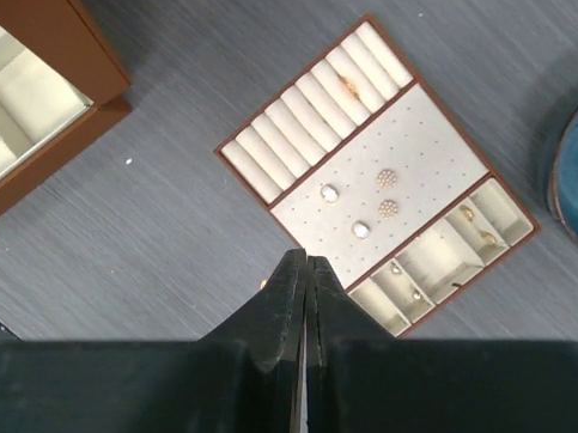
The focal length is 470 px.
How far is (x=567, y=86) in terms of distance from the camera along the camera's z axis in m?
0.353

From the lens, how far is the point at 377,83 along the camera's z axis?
34.6 centimetres

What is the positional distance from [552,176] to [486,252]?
0.084m

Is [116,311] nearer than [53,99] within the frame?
No

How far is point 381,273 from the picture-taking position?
37.9 centimetres

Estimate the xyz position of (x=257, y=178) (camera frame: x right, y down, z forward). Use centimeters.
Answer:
(-2.4, -2.9, 36.6)

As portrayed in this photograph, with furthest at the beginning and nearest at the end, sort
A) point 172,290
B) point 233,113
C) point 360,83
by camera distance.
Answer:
1. point 172,290
2. point 233,113
3. point 360,83

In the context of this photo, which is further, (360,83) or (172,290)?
(172,290)

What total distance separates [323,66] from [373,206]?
0.369ft

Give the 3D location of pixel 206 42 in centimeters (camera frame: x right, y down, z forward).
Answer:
(-6.5, -13.7, 36.9)

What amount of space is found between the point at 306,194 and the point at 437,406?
33.3 cm

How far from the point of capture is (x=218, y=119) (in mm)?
380

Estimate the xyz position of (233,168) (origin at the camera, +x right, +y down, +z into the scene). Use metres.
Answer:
(-0.042, -0.038, 0.366)

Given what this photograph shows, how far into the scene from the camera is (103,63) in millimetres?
270

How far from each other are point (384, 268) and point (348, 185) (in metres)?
0.075

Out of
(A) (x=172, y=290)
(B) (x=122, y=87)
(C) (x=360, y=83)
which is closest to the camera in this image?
(B) (x=122, y=87)

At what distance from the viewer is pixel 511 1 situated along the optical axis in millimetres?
345

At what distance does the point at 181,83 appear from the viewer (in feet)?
1.237

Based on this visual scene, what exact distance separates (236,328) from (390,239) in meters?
0.291

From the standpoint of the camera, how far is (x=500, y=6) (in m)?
0.346

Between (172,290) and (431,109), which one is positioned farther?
(172,290)

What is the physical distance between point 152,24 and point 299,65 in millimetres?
120

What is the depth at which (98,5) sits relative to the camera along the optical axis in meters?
0.370
